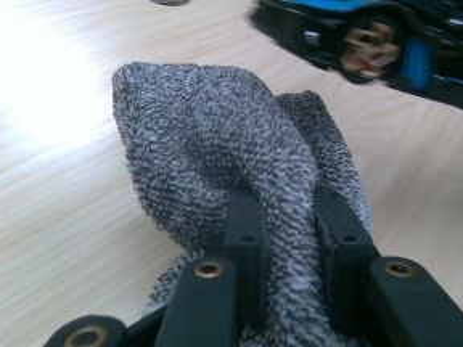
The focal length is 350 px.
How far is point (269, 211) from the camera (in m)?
0.084
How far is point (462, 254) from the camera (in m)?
0.213
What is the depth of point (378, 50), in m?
0.109
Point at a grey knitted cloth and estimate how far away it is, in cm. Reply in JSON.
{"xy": [214, 135], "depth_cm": 9.9}
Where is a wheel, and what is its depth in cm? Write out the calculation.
Position in the image: (370, 47)
Opposite edges: (340, 48), (401, 48)
Size in pixels = 401 - 340 = 61 px
Real size: about 2.0 cm
Depth = focal length * real size / size in pixels = 350 * 2.0 / 61 = 11.5 cm
